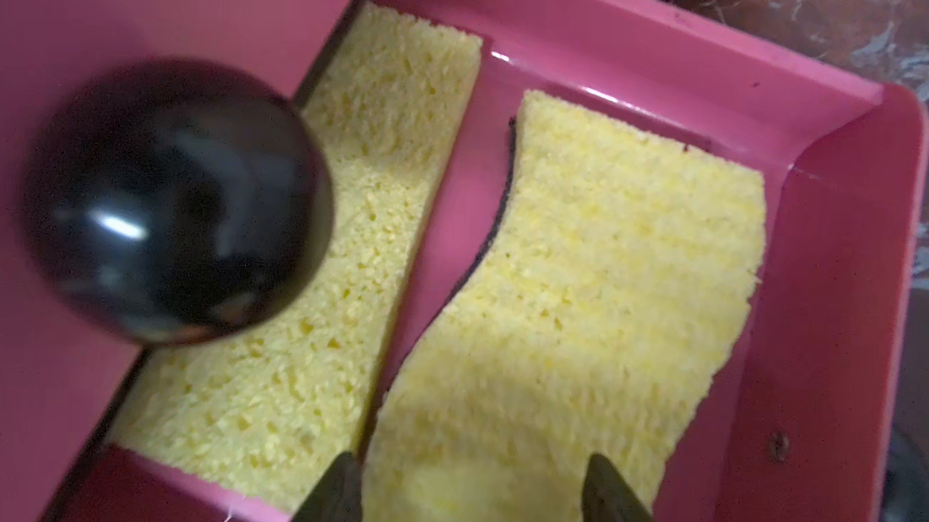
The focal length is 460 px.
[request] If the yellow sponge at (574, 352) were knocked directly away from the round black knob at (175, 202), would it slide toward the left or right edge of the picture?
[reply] Right
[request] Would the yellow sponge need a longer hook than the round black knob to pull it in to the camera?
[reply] Yes
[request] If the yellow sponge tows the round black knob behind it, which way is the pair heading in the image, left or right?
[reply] Right
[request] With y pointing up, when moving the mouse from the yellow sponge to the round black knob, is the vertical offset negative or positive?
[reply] Positive
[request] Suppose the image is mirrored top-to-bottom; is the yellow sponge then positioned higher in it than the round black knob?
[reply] Yes
